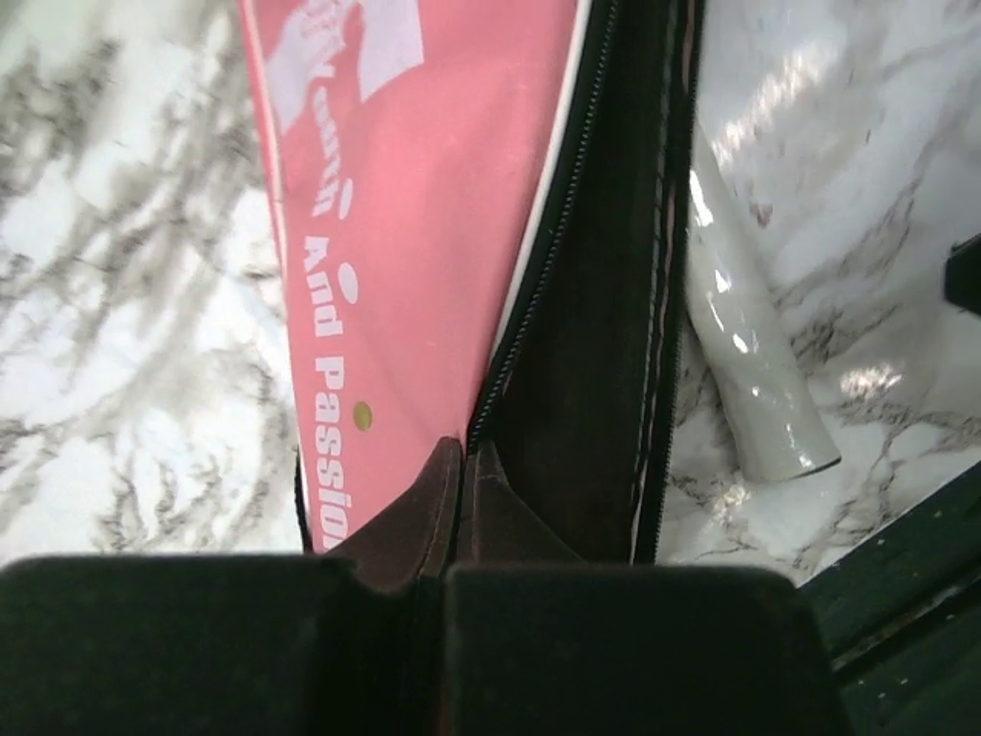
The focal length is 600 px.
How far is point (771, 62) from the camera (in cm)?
20.4
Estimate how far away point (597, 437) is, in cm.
18.8
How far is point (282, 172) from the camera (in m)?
0.21
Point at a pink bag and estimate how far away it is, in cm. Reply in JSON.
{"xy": [426, 123], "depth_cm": 16.3}
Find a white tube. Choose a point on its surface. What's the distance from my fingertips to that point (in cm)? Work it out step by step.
Where the fingertips would meet: pixel (468, 451), depth ≈ 14.9 cm
White tube: pixel (785, 443), depth ≈ 19.0 cm
Ahead = object depth - fingertip depth = 19.0 - 14.9 = 4.1 cm
Right of the fingertips ≈ 9.9 cm
Down from the fingertips ≈ 0.3 cm
Straight-line distance = sqrt(ahead^2 + right^2 + down^2) = sqrt(4.1^2 + 9.9^2 + 0.3^2) = 10.7 cm
